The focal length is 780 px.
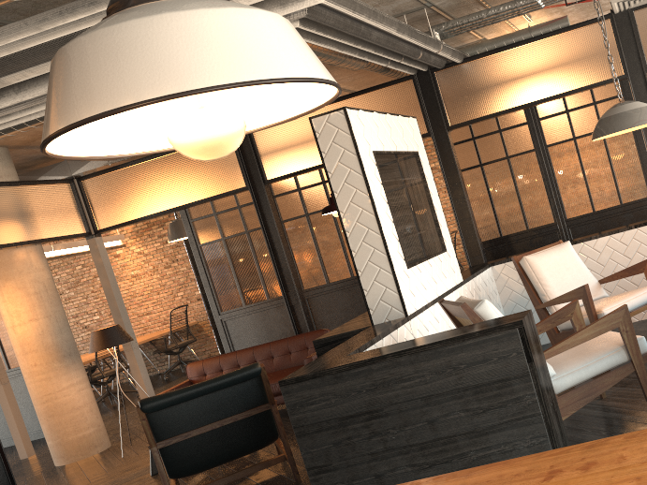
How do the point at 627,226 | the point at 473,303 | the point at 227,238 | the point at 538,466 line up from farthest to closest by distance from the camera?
the point at 227,238 → the point at 627,226 → the point at 473,303 → the point at 538,466

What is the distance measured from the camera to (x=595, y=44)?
692 centimetres

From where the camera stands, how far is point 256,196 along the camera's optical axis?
27.8 feet

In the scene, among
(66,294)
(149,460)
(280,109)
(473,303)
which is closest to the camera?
(280,109)

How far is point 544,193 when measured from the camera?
829 cm

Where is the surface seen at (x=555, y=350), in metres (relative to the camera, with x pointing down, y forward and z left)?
(0.55, 3.84, -1.15)

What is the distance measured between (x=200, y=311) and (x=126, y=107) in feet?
45.3

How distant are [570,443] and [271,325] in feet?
20.2

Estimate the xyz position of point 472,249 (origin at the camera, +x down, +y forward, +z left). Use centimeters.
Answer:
(6, 761, -142)

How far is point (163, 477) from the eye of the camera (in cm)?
500

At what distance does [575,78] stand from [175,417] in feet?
14.8

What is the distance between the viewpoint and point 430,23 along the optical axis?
7406 millimetres

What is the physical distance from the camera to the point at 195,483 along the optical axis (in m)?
5.99

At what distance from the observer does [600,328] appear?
3.83m

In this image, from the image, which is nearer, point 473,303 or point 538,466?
point 538,466

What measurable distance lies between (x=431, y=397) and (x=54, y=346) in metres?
5.94

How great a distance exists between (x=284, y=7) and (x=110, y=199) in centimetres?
489

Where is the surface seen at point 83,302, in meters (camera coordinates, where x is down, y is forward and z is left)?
(1.07, 15.46, 3.95)

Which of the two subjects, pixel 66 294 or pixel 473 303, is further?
pixel 66 294

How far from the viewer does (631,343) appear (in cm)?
383

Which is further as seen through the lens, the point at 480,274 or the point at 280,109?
the point at 480,274

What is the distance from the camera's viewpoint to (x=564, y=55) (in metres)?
7.05

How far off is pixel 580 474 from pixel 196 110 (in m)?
0.98
